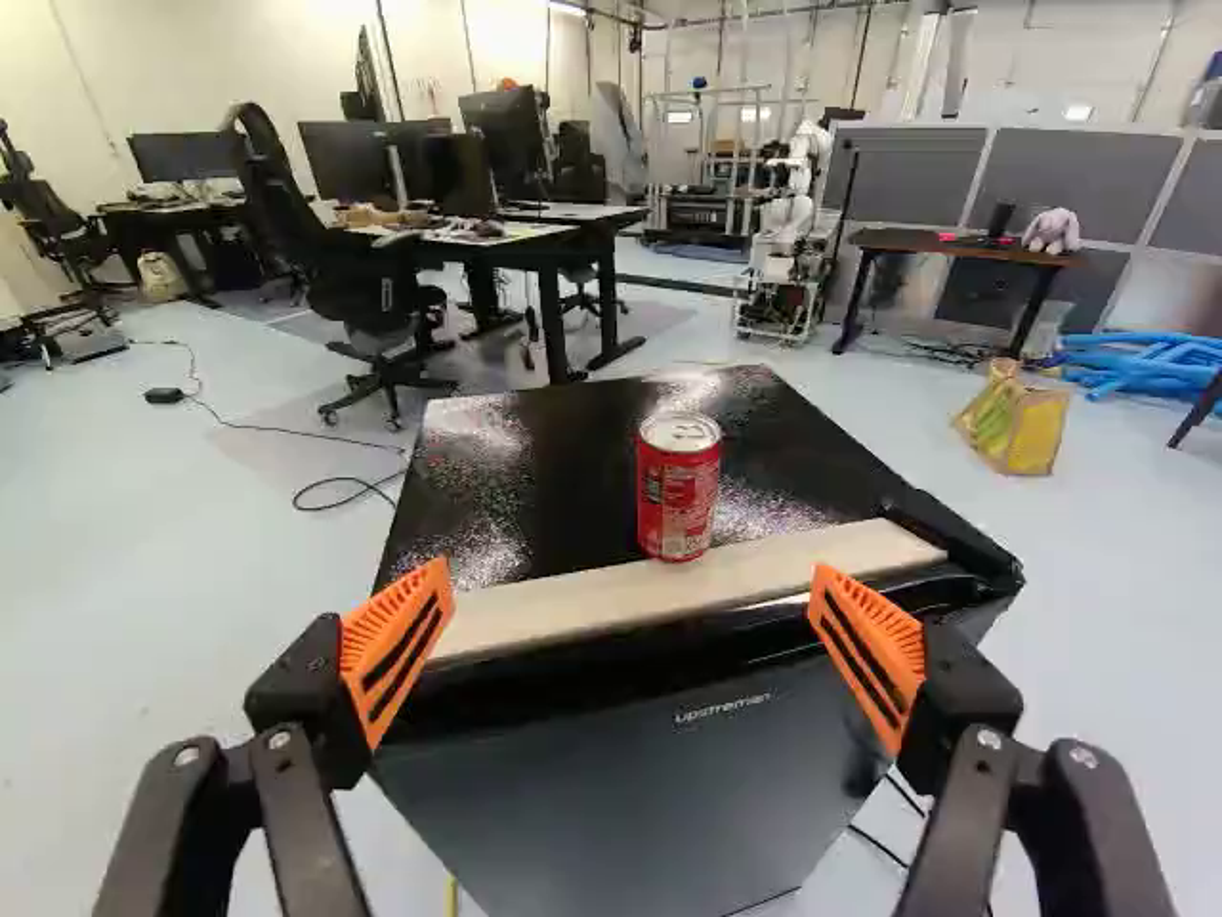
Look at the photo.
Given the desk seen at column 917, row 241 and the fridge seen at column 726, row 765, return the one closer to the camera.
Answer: It's the fridge.
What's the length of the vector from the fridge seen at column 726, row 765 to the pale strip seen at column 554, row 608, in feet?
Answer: ~0.7 ft
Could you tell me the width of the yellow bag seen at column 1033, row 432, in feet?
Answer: About 1.3 ft.
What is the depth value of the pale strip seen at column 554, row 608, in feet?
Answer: Roughly 1.0 ft.
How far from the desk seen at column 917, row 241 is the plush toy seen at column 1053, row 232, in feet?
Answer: ~2.0 ft
